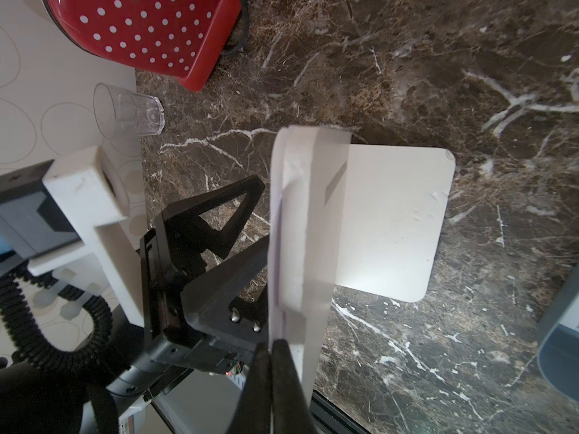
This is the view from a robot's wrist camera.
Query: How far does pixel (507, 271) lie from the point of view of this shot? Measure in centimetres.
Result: Roughly 22.4cm.
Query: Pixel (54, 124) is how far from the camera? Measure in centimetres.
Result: 43.3cm or so.
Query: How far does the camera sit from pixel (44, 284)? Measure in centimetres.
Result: It's roughly 11.6cm from the lens.
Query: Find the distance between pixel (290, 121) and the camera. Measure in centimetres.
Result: It's 30.3cm away.
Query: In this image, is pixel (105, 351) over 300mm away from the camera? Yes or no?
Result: No
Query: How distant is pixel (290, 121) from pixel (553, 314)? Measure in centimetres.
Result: ~28.4cm
